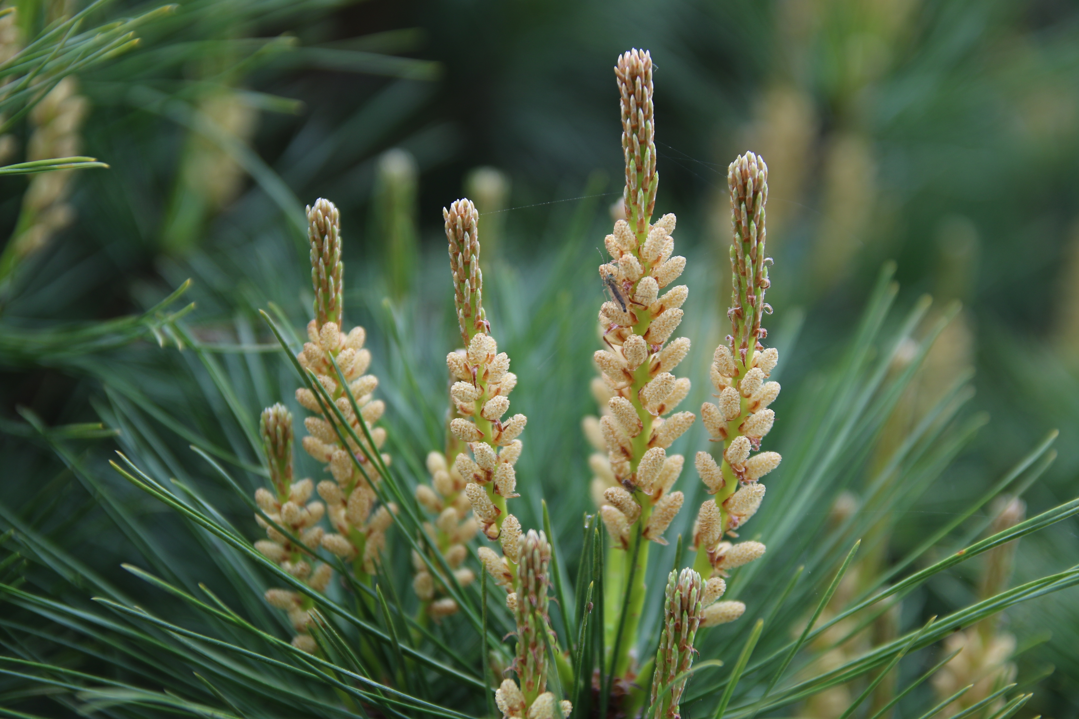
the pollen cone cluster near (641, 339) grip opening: 1.8 centimeters
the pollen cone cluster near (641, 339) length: 10.3 centimeters
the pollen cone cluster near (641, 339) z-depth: 22.3 centimeters
